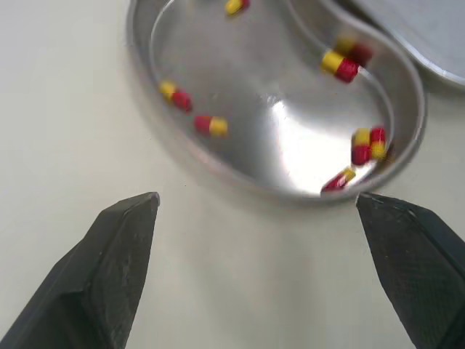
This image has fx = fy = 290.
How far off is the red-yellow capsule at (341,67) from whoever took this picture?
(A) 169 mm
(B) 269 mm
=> (A)
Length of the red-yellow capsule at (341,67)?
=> 22 mm
